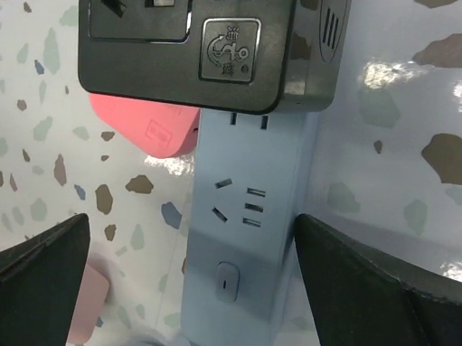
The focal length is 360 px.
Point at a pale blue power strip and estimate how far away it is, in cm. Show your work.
Pixel: (246, 229)
Opposite edges: (189, 224), (286, 241)
Apparent size = √((286 − 189)² + (241 − 224)²) = 98 px
True size ≈ 4.1 cm
Depth = focal length × true size ÷ apparent size = 360 × 4.1 ÷ 98 = 15.1 cm
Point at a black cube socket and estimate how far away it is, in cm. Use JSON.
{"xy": [197, 21], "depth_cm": 7.7}
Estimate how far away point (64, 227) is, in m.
0.127
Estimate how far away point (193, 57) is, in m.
0.079
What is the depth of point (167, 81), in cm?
8.4
